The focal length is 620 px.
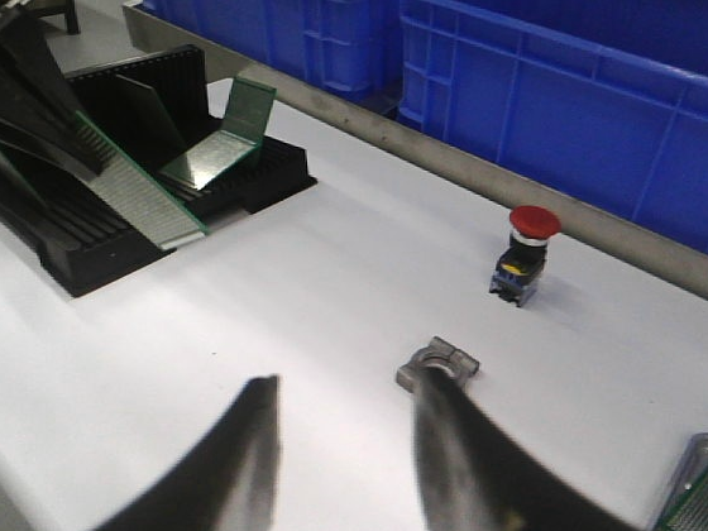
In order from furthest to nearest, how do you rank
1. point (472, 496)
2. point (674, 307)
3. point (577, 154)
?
point (577, 154) > point (674, 307) > point (472, 496)

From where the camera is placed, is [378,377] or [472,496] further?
[378,377]

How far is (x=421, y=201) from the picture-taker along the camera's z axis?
63.0 cm

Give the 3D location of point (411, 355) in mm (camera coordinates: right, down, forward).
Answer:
(42, 66, 462)

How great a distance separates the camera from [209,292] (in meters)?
0.49

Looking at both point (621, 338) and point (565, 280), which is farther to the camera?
point (565, 280)

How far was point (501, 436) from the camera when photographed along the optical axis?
0.09 meters

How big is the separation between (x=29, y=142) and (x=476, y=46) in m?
0.42

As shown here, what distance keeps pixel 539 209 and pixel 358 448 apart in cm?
23.5

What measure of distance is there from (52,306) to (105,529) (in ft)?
1.45

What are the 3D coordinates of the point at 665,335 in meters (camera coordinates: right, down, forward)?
(0.247, 0.055, 0.507)

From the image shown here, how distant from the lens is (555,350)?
1.580 feet

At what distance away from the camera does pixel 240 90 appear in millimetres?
594

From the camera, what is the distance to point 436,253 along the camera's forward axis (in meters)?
0.56

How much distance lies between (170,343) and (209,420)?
7.5 cm

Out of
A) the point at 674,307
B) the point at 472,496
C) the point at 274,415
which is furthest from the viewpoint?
the point at 674,307

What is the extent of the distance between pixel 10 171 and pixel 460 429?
0.51m

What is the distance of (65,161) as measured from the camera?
27.8 cm

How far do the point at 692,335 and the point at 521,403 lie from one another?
0.17 m

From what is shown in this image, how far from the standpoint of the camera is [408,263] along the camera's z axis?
21.61 inches

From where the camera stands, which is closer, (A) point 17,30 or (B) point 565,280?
(A) point 17,30

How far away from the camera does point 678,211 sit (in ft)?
1.78

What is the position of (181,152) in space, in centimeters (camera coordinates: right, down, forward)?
(-16.9, -11.1, 60.4)
